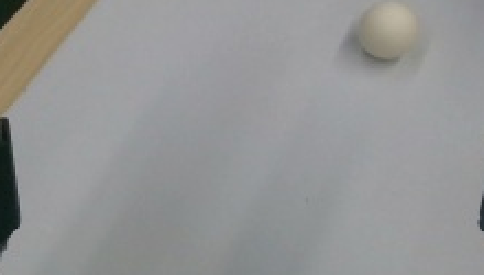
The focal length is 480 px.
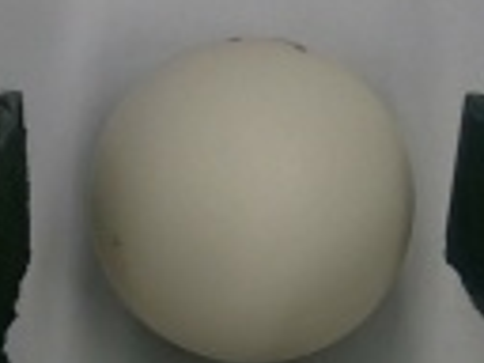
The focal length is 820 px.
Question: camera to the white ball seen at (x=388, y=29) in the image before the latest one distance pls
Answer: 32.3 cm or so.

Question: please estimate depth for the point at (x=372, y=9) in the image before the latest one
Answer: Maybe 33.2 cm.

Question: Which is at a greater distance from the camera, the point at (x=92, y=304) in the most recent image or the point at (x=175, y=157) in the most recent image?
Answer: The point at (x=92, y=304) in the most recent image is the farther one.

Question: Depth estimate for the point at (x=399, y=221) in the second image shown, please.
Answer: I'd estimate 9.7 cm.

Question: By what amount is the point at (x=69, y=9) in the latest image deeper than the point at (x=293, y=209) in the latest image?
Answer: 3.7 cm farther.

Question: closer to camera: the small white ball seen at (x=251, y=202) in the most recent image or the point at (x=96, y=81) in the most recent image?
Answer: I'd say the small white ball seen at (x=251, y=202) in the most recent image.

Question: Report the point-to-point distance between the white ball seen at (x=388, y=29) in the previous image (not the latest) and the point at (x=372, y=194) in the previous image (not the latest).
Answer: It's about 11.0 cm.

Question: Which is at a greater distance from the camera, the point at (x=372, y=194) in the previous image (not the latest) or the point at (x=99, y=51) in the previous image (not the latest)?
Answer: The point at (x=99, y=51) in the previous image (not the latest) is deeper.

